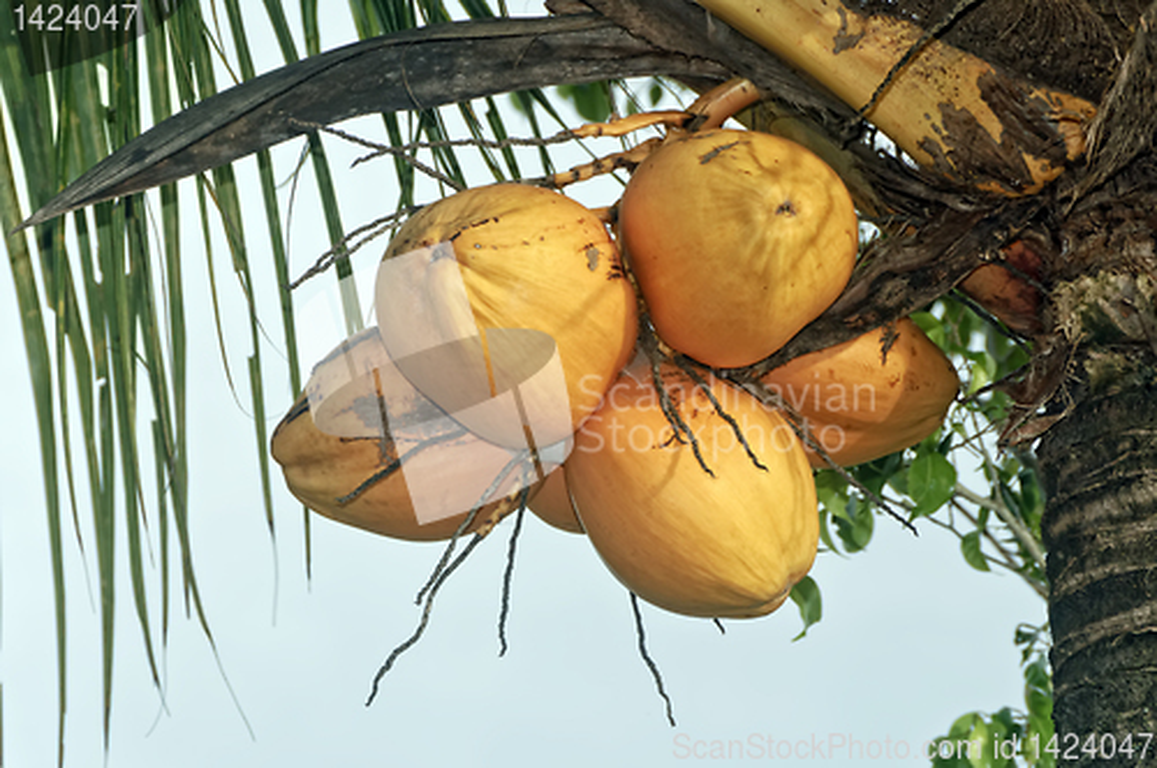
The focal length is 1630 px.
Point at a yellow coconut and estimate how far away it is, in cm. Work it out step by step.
Location: (693, 505)
Edges: (593, 417), (799, 579)
Span in the image = √((799 - 593)² + (579 - 417)²) = 262 px
Actual span ≈ 21.2 cm
Distance = focal length · actual span / span in the image = 1630 · 21.2 / 262 = 131.9 cm
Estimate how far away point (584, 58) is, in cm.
142.7
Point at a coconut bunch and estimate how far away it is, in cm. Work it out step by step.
Location: (616, 403)
Edges: (283, 422), (926, 338)
Span in the image = √((926 - 283)² + (422 - 338)²) = 648 px
Actual span ≈ 52.0 cm
Distance = focal length · actual span / span in the image = 1630 · 52.0 / 648 = 130.8 cm
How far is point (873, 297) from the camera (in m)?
1.398
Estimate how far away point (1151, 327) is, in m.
1.315
